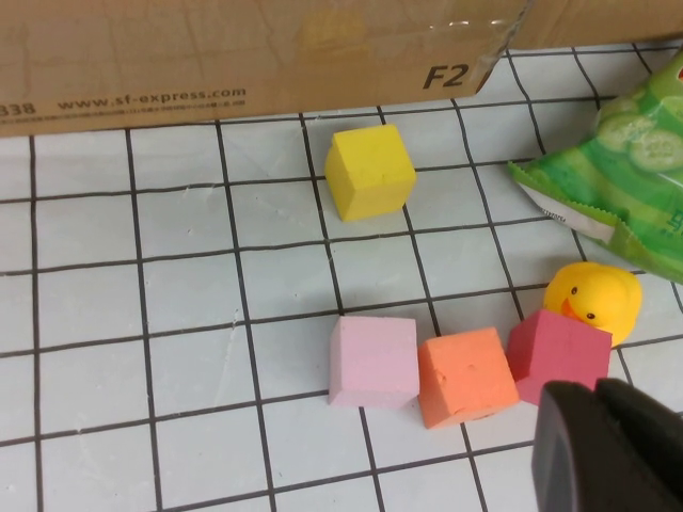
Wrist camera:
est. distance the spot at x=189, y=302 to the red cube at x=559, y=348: 18.8 centimetres.
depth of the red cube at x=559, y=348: 32.1 centimetres.
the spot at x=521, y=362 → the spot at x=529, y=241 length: 8.9 centimetres.
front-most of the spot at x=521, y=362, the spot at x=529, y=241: The spot at x=521, y=362.
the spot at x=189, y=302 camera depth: 33.1 centimetres.
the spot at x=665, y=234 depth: 34.7 centimetres.
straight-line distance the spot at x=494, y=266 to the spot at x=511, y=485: 12.1 centimetres.
